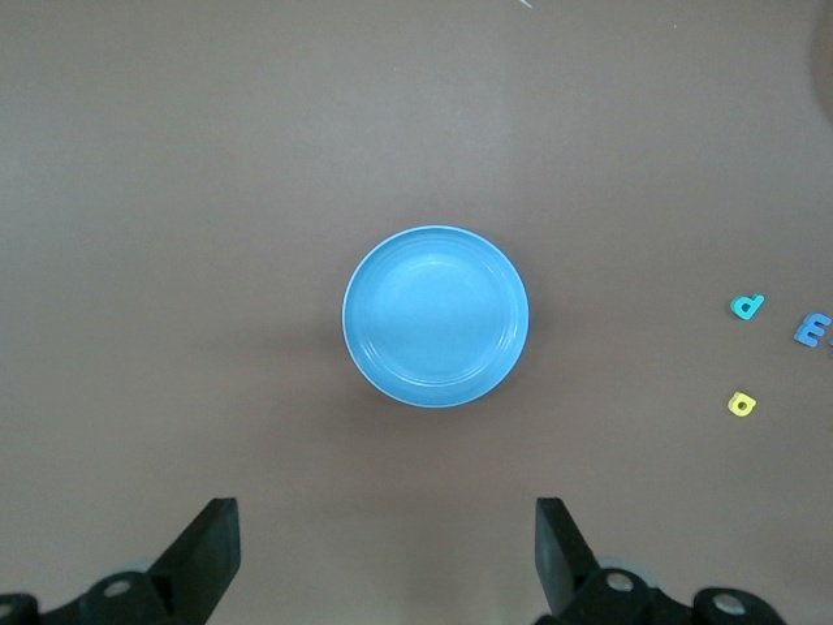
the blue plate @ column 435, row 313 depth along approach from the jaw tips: 39.3 cm
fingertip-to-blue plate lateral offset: right 2.6 cm
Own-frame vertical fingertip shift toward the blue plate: up
